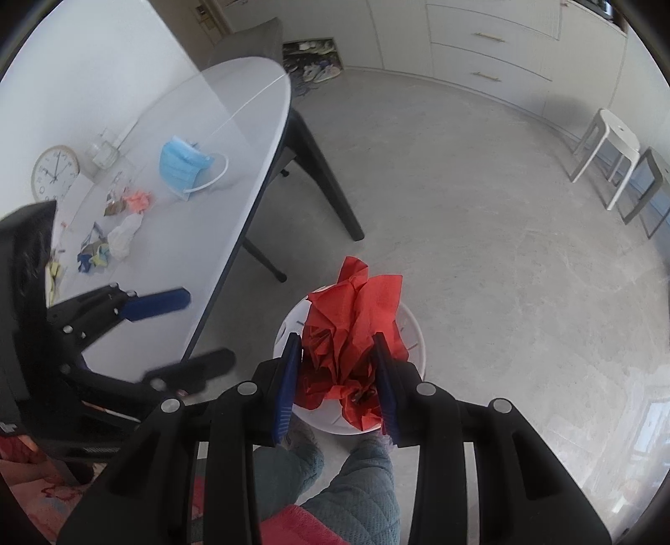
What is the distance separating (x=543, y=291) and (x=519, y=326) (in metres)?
0.187

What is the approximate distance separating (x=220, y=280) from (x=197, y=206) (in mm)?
116

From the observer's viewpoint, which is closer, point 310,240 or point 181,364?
point 181,364

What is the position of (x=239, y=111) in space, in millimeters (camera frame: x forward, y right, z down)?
(348, -161, -277)

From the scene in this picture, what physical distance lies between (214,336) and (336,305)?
1.136 m

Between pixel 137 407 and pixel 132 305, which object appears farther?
pixel 132 305

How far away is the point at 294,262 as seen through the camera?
1086 mm

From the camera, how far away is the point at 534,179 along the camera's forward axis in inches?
35.91

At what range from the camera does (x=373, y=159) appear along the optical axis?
1.178 metres

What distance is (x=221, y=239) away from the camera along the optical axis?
0.246 meters

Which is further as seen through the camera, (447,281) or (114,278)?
(447,281)

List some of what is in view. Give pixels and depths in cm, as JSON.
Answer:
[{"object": "crumpled red paper", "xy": [354, 335], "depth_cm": 10.1}]

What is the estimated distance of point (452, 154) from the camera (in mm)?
1077

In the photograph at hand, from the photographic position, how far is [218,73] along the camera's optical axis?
0.510m

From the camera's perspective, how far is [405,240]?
990 millimetres

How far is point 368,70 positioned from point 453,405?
220.2 centimetres

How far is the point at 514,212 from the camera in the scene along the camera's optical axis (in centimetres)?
89.6

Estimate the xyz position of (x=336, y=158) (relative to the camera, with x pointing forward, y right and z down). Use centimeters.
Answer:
(124.4, 0.7, -61.6)
